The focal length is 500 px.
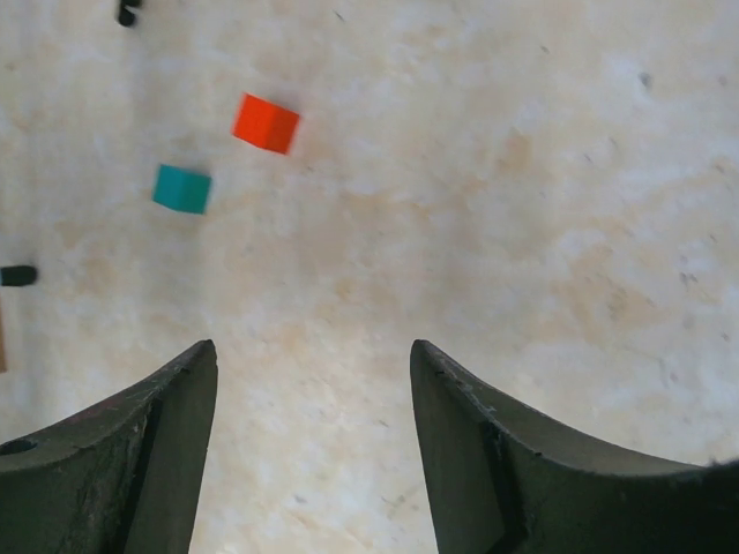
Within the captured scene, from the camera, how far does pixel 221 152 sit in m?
0.317

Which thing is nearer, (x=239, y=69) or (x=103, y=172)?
(x=239, y=69)

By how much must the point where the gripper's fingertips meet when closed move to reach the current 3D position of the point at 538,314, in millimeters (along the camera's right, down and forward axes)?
(95, -4, 90)

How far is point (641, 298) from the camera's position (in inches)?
8.66

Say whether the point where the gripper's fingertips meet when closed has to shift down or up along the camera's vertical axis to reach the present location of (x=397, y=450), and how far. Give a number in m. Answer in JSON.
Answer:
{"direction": "down", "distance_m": 0.073}

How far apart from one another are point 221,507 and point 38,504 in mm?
315

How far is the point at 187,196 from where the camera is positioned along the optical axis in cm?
30.7

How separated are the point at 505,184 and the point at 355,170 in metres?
0.081

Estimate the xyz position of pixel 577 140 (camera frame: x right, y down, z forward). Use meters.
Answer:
(0.091, -0.060, 0.228)

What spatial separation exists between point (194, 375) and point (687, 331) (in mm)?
197

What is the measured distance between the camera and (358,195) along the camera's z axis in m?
0.276

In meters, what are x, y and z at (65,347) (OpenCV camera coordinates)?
(-0.258, 0.060, 0.401)

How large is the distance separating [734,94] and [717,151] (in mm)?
22

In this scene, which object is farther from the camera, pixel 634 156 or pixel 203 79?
pixel 203 79

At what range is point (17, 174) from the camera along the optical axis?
1.386ft

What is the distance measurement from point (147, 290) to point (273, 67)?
0.180 m

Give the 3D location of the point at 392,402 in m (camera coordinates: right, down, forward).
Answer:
(0.012, 0.068, 0.272)

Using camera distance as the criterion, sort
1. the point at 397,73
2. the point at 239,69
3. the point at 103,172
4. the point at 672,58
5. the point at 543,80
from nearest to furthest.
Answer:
the point at 672,58 < the point at 543,80 < the point at 397,73 < the point at 239,69 < the point at 103,172

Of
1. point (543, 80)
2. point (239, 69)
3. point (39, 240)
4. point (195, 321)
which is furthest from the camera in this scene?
point (39, 240)

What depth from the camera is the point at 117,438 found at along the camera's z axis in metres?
0.075

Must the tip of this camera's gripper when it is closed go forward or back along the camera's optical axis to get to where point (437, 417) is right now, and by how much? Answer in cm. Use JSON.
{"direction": "back", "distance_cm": 3.3}

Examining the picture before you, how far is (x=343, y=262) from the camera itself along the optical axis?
28.1cm

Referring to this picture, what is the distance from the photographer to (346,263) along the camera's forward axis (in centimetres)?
28.0

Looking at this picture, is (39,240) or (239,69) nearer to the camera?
(239,69)

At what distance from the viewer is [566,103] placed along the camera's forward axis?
0.229 meters

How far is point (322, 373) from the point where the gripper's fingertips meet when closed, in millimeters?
147

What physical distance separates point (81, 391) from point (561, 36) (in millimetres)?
417
